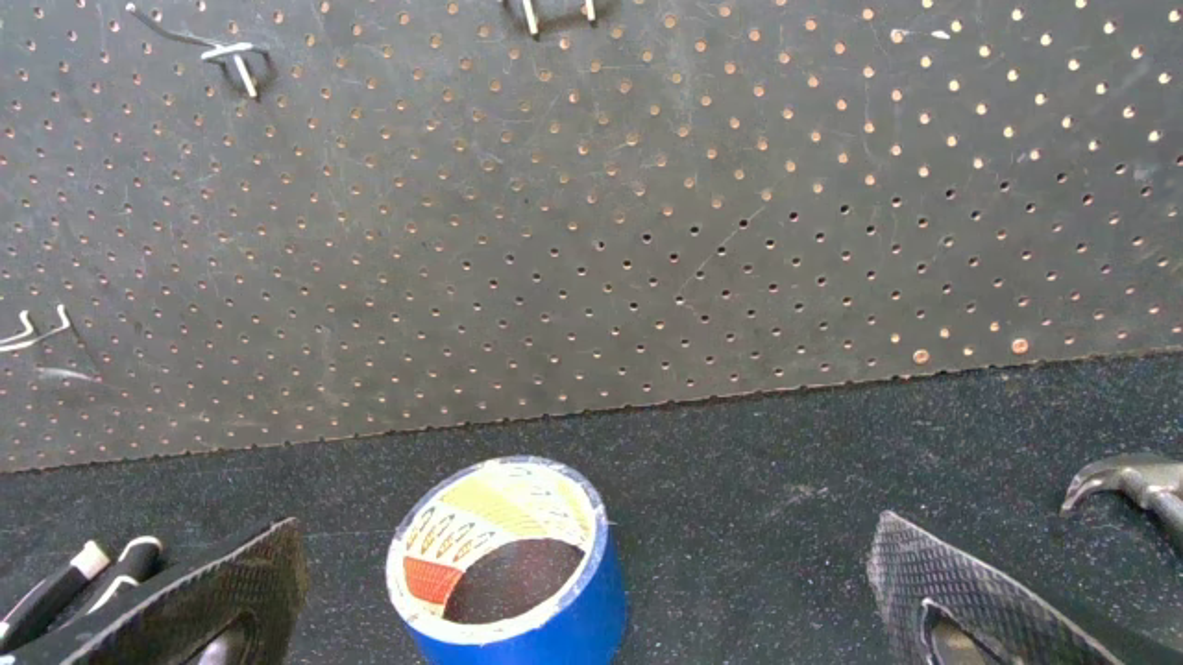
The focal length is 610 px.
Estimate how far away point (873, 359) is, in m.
0.337
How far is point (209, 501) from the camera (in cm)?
37.1
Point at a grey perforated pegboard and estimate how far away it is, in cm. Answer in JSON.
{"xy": [699, 200], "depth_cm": 31.3}
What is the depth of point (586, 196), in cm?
31.9
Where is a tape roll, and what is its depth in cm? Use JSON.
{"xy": [503, 569], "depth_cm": 28.4}
